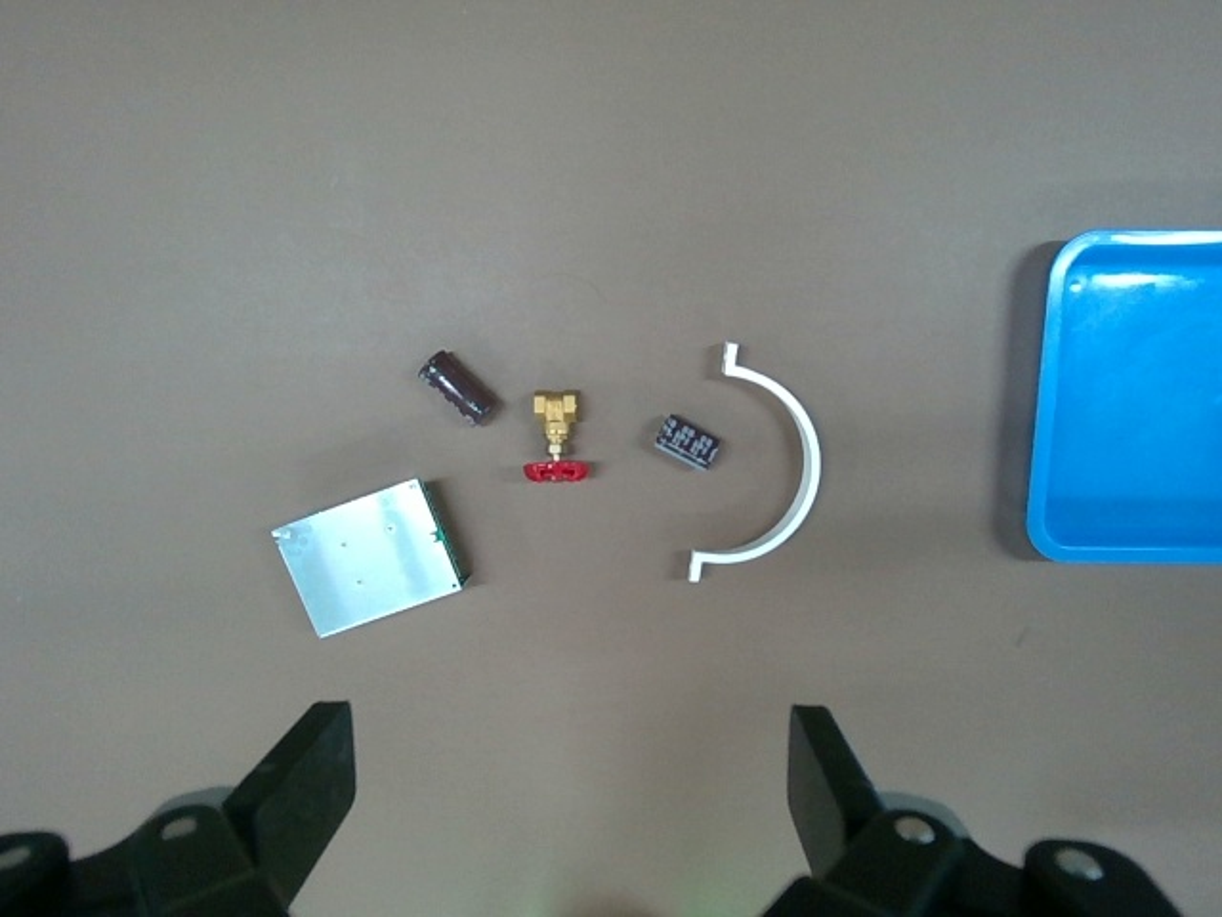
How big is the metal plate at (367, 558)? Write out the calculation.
True span ≈ 13.1 cm
Edges: (296, 584), (443, 532)
Span in the image = √((443 − 296)² + (584 − 532)²) = 156 px
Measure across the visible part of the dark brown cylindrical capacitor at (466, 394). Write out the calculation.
True span ≈ 6.3 cm
Edges: (430, 360), (489, 415)
Span in the image = √((489 − 430)² + (415 − 360)²) = 81 px
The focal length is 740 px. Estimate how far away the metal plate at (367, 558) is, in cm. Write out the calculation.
Depth = focal length × true span / span in the image = 740 × 13.1 / 156 = 62.1 cm
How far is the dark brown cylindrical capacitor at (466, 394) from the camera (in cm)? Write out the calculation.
Depth = focal length × true span / span in the image = 740 × 6.3 / 81 = 57.6 cm
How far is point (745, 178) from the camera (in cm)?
58.9
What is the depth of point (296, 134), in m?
0.59
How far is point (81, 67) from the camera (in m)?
0.58
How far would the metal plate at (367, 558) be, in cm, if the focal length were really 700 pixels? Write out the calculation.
Depth = focal length × true span / span in the image = 700 × 13.1 / 156 = 58.8 cm
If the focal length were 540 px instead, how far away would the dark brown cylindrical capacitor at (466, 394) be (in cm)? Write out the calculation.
Depth = focal length × true span / span in the image = 540 × 6.3 / 81 = 42.0 cm
